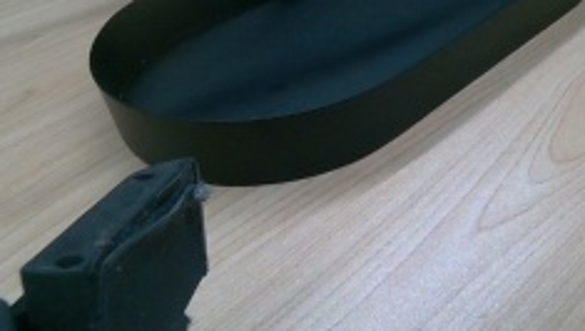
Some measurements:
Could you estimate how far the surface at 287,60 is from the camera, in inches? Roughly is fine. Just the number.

11

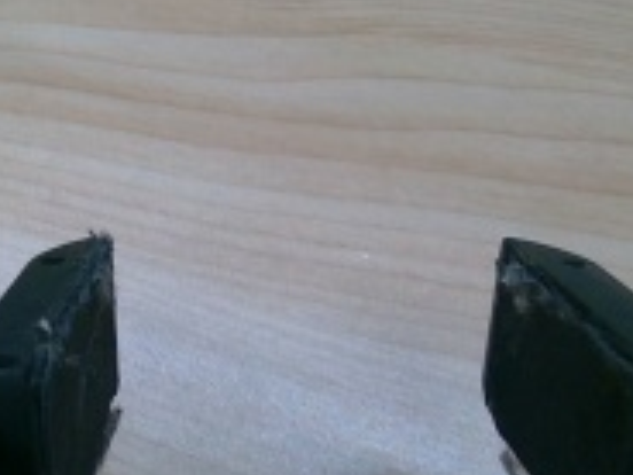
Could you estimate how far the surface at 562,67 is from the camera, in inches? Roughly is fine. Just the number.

7

